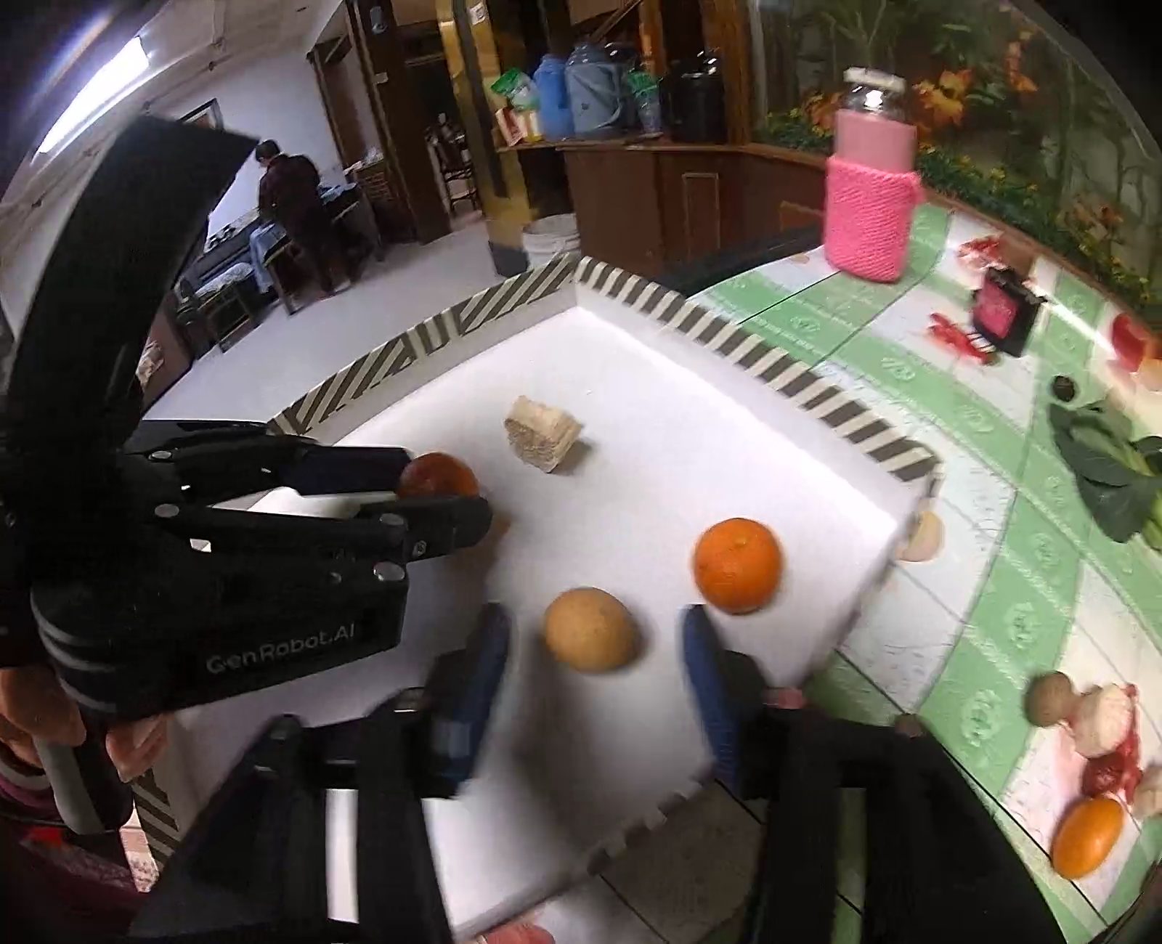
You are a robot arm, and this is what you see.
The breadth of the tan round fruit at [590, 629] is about 2.7 cm.
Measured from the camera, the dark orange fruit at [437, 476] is 15.5 cm away.
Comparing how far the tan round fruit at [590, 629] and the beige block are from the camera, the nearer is the tan round fruit.
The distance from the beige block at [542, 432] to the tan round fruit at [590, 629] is 8.0 cm.
